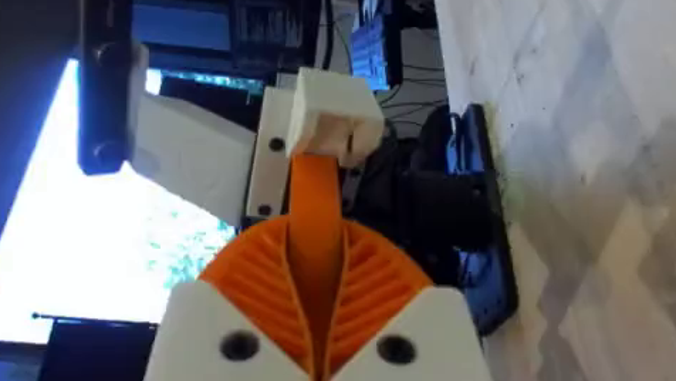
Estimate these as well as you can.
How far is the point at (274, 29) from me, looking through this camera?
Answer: 201.1 cm, roughly.
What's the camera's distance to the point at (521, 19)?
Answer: 40.9 cm, roughly.
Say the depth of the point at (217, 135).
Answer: Roughly 29.9 cm.
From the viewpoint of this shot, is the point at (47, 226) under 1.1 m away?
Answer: no
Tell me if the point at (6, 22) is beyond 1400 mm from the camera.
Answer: yes
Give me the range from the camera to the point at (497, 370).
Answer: About 37.4 cm.
